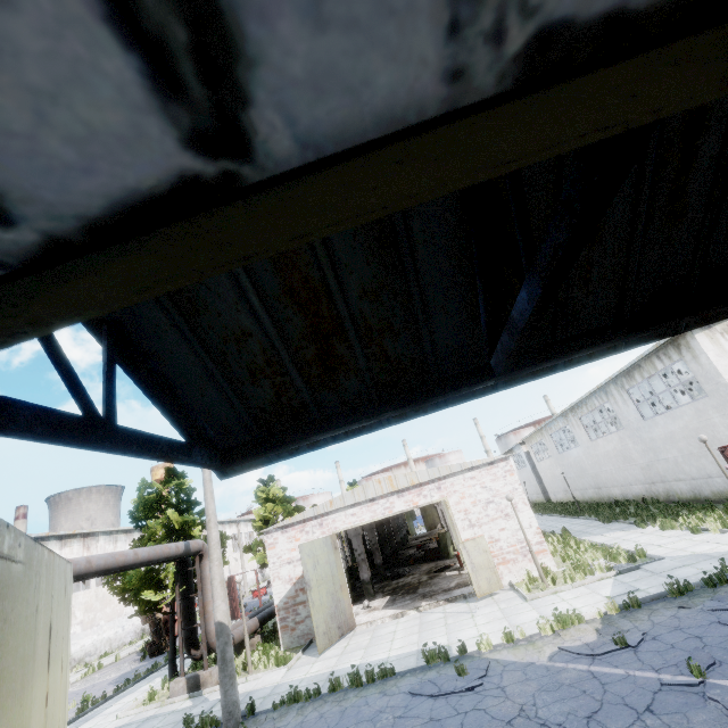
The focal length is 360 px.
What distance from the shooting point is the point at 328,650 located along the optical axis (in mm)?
14312

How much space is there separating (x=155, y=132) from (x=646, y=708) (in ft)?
31.5

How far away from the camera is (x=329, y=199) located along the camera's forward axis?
1.22ft

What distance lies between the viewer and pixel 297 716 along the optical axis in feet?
31.4

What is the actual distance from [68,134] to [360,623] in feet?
65.2

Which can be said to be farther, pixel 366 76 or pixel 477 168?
pixel 477 168

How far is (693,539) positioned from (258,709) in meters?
16.6

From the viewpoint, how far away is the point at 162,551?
44.8 feet

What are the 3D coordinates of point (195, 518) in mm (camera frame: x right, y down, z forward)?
(-8157, 7443, 17578)

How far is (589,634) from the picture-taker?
30.1 feet

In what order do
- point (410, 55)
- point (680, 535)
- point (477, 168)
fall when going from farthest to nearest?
point (680, 535)
point (477, 168)
point (410, 55)

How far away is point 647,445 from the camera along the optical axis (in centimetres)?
2269

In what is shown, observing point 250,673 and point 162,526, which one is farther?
point 162,526

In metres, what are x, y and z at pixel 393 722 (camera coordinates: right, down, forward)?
(0.63, 7.80, 7.91)

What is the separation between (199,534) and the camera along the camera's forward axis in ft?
57.9

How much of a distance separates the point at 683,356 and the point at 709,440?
172 inches

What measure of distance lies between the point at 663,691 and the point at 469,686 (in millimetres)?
3852

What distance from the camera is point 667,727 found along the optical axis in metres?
5.55

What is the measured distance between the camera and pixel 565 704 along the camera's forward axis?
22.2 feet

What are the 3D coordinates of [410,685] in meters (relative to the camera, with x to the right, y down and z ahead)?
(1.19, 8.28, 9.38)

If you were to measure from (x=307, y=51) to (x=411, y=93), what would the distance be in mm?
100

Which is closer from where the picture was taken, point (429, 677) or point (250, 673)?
point (429, 677)

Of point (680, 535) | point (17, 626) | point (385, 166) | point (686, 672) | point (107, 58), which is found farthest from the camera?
point (680, 535)
